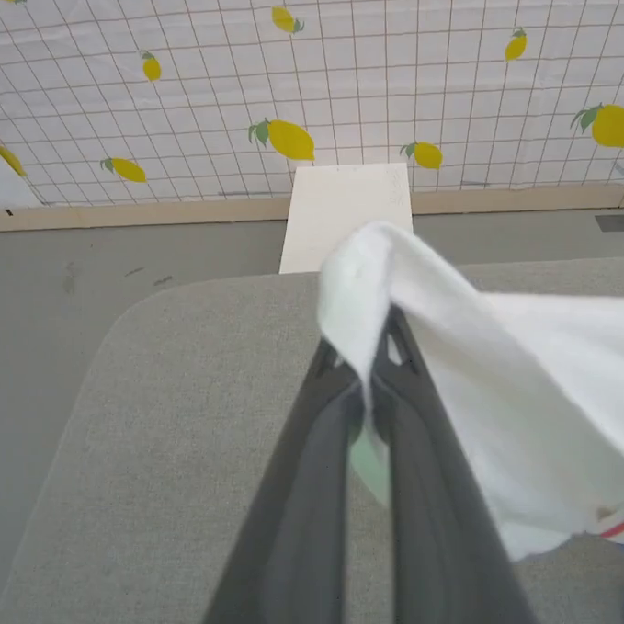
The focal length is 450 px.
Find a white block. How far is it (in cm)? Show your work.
Location: (348, 195)
Endpoints: (288, 220), (411, 214)
Size in the image = sqrt((411 - 288)**2 + (220 - 214)**2) = 123 px
Physical size ~ 20.3 cm
Distance = focal length * physical size / size in the image = 450 * 20.3 / 123 = 74.3 cm
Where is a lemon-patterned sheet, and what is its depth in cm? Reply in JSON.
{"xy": [161, 80], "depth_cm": 71.8}
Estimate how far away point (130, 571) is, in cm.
27.7
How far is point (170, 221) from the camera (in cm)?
95.8
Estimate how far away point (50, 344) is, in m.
0.810
